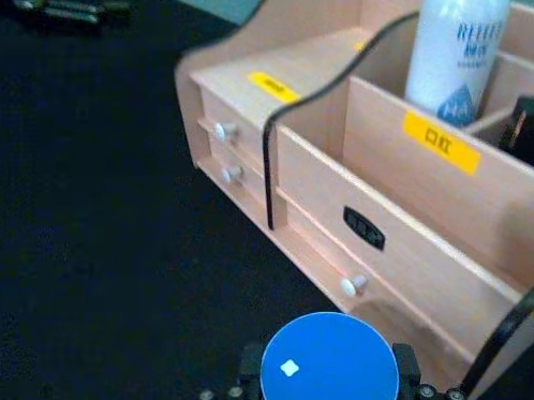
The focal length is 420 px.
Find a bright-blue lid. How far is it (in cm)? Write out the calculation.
Location: (329, 374)
Edge pixels: (261, 378), (398, 378)
Size in the image = 398 - 261 = 137 px
Physical size ≈ 4.6 cm
Distance = focal length × physical size / size in the image = 420 × 4.6 / 137 = 14.1 cm
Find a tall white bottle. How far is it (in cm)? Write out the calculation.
Location: (460, 44)
Edge pixels: (416, 31), (496, 51)
Size in the image = √((496 - 416)² + (51 - 31)²) = 82 px
Physical size ≈ 4.3 cm
Distance = focal length × physical size / size in the image = 420 × 4.3 / 82 = 22.0 cm
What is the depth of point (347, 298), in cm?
26.3
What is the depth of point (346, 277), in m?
0.272
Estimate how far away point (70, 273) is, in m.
0.282
